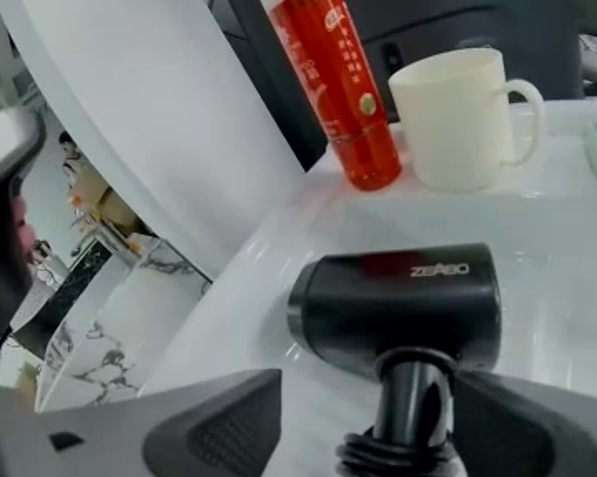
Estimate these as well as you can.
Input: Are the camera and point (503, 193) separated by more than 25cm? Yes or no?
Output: No.
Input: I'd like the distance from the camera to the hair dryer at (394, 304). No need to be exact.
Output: Approx. 12cm.
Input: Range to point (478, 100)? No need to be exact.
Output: Approx. 12cm.
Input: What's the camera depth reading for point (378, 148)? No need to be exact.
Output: Approx. 21cm.
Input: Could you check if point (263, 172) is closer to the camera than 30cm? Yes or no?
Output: No.
